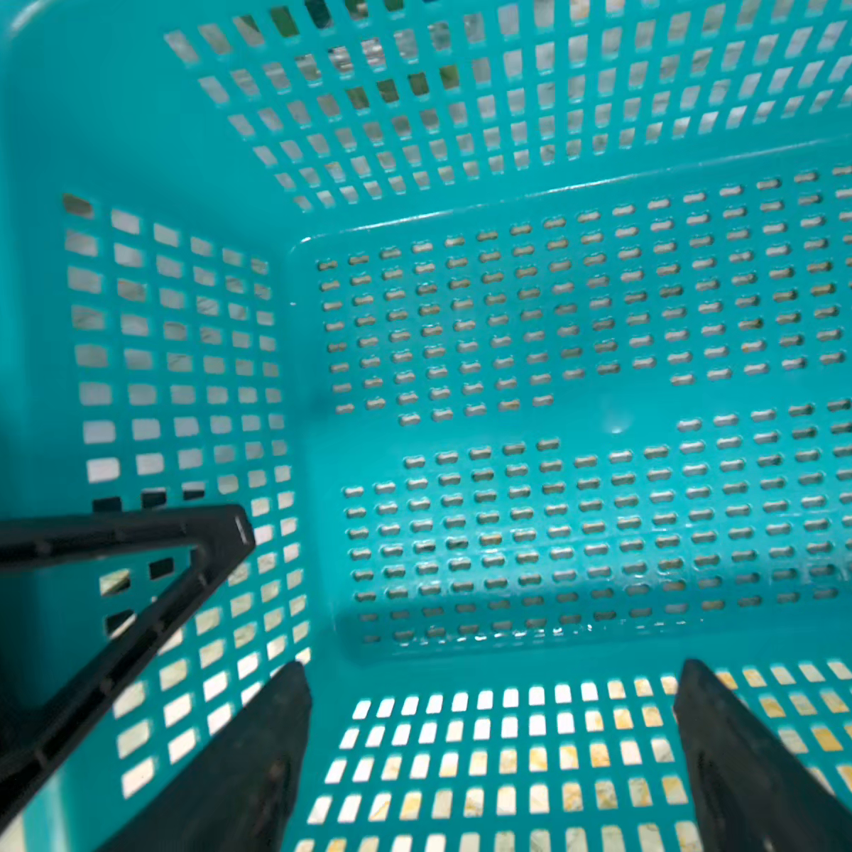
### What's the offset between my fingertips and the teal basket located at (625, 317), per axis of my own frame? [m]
Right by 0.064 meters, up by 0.029 meters, forward by 0.148 meters

